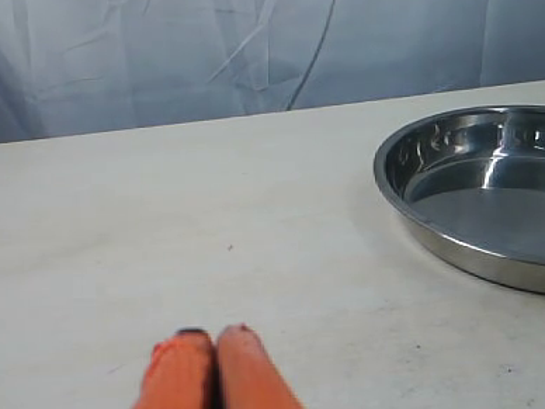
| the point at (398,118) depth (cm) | 73 |
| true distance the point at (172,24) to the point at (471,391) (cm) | 54 |
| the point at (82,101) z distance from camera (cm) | 79 |
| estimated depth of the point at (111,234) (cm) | 54 |
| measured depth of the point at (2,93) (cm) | 78 |
